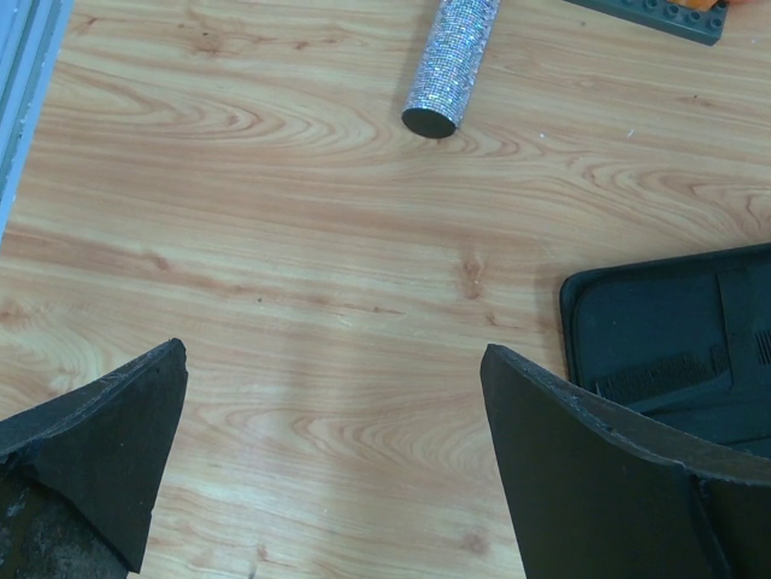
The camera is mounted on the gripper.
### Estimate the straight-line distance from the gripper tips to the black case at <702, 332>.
0.292 meters.

